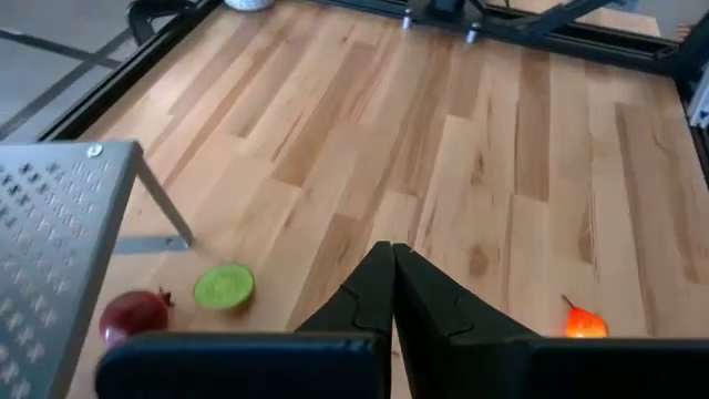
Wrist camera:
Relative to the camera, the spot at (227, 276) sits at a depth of 0.30 meters.
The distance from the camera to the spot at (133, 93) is 0.47 meters.
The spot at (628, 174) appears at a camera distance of 0.43 meters.
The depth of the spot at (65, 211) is 0.21 meters.
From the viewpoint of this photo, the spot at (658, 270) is 0.36 meters away.
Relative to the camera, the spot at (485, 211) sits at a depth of 0.39 meters.
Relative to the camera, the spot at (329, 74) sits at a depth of 0.51 meters.
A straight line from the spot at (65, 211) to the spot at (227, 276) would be 0.13 meters long.
